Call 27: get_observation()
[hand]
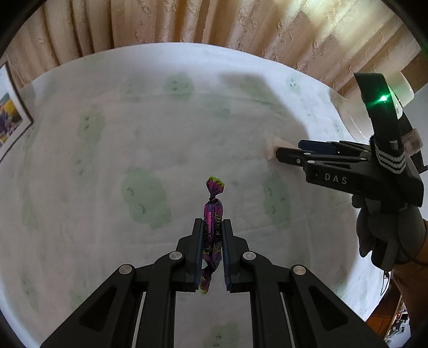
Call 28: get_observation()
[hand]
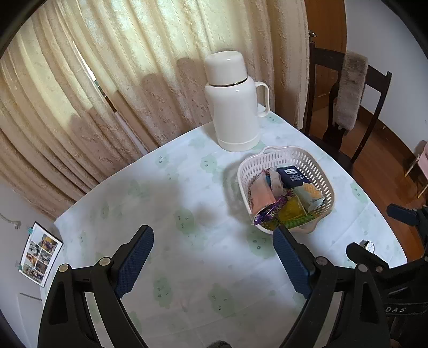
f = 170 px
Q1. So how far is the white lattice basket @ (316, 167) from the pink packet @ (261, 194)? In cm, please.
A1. 13.2

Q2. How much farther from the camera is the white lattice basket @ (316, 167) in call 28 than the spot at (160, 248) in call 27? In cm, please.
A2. 13.1

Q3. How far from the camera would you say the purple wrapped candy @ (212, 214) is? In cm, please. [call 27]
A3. 11.7

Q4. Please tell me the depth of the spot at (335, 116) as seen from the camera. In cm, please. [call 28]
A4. 57.0

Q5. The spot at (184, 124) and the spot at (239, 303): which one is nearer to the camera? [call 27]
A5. spot at (239, 303)

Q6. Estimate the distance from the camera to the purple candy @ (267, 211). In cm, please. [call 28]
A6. 23.7

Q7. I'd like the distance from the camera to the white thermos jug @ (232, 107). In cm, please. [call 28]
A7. 32.6

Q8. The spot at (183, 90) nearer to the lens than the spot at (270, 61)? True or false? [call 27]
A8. true

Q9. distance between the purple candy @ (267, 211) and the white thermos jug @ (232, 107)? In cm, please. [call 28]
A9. 22.7

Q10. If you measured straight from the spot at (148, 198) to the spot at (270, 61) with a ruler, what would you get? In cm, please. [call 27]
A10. 31.7

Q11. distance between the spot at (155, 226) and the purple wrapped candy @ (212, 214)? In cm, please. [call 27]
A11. 6.9

